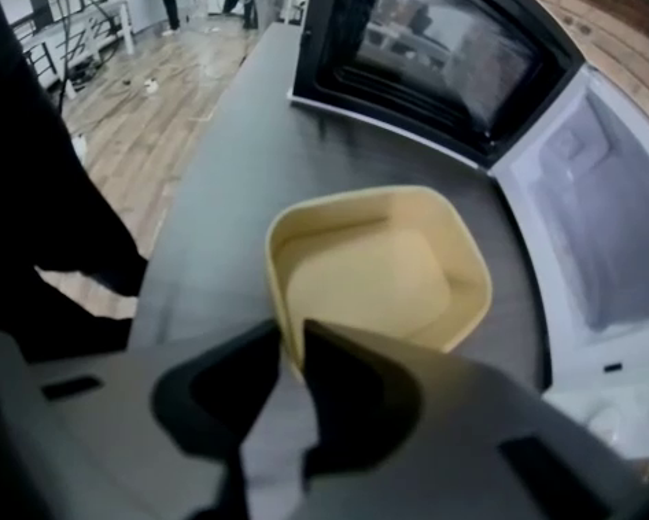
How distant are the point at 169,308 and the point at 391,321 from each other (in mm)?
178

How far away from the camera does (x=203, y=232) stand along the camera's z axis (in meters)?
0.155

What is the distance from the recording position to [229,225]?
0.163 m

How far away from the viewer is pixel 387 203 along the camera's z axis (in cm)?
16.7

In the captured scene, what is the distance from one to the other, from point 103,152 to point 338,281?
5.929 feet

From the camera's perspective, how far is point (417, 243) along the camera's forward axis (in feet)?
0.623

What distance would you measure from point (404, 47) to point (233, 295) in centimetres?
31.7

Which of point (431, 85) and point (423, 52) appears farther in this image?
point (431, 85)

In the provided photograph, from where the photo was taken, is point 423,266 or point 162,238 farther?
point 423,266

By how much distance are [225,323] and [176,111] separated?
1.901 m

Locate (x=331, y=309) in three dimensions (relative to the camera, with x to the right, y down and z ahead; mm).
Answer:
(6, 39, 164)

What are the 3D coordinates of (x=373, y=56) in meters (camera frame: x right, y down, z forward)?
(0.071, -0.236, 0.176)

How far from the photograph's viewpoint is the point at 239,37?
71.79 inches

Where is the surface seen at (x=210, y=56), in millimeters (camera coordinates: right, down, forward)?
(-1298, -2409, 1491)

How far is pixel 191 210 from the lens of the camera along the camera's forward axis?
0.512 ft

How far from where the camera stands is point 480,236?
0.774 ft

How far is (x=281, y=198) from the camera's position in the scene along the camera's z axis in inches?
7.20

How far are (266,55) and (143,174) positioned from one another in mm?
1186

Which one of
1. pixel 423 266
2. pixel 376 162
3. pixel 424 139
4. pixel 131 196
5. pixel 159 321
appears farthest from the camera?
pixel 131 196

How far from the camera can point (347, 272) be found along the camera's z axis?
0.559ft

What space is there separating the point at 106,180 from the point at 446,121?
1645mm

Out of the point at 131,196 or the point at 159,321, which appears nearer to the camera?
the point at 159,321

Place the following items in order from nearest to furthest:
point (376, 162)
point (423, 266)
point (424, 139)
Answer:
point (423, 266), point (376, 162), point (424, 139)
